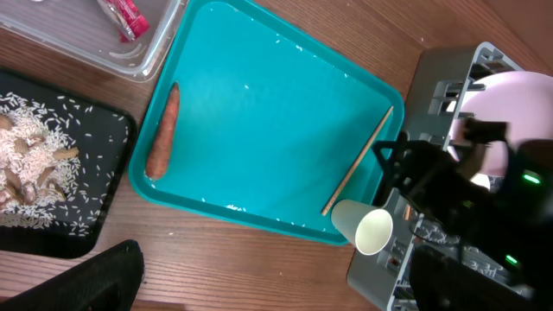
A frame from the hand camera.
The spot at (511,92) from the spot at (66,188), distance? In inches, please. A rough figure will do.
27 inches

Can you tell how far the spot at (66,188) is from the camera? In inches, please. A rough figure will do.
13 inches

which is nearer, the spot at (203,158) or the spot at (511,92)
the spot at (203,158)

distance from the spot at (221,292) to the spot at (409,131)? In inches, please. A rough figure will do.
17 inches

Looking at this photo, what's the depth of the spot at (221,292)? In inches, please. A rough figure will do.
18 inches

Say the depth of the spot at (409,131). In inches, please. A rough figure will do.
20 inches

I'd like the distance from the camera to the spot at (359,275). In inches, please. A rough figure will do.
21 inches

